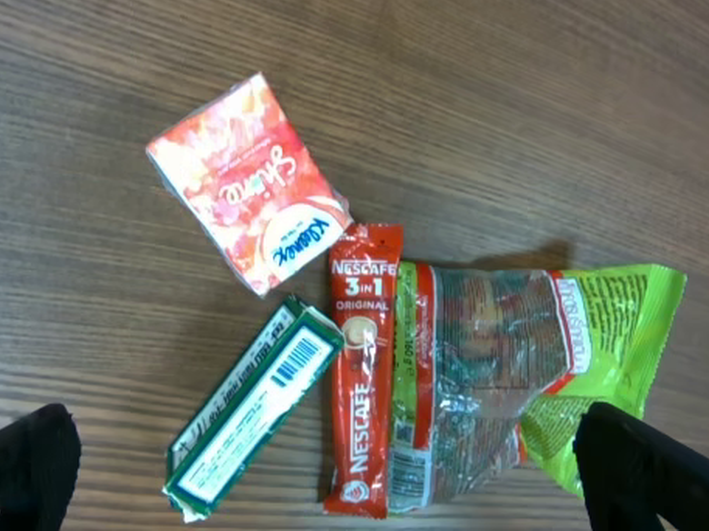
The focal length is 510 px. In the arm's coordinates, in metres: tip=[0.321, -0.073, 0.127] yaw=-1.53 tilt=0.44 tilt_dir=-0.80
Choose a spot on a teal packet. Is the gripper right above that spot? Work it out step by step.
Teal packet: at (278, 368)
Where the gripper would land: (225, 276)
Error right in the picture ≈ 0.017 m
Error up in the picture ≈ -0.034 m
Picture right, in the arm's axes = (cos(yaw), sin(yaw)) = (cos(-1.53), sin(-1.53)) = (0.041, -0.999)
Picture up, in the arm's axes = (-sin(yaw), cos(yaw)) = (0.999, 0.041)
Move = error right * picture right + error up * picture up = 0.017 * (0.041, -0.999) + (-0.034) * (0.999, 0.041) = (-0.033, -0.018) m
Goal = tip + move = (0.321, -0.073) + (-0.033, -0.018) = (0.288, -0.091) m
Distance to move = sqrt((-0.033)^2 + (-0.018)^2) = 0.038 m
Lined up (within 0.02 m)? 0.038 >= 0.02, so no
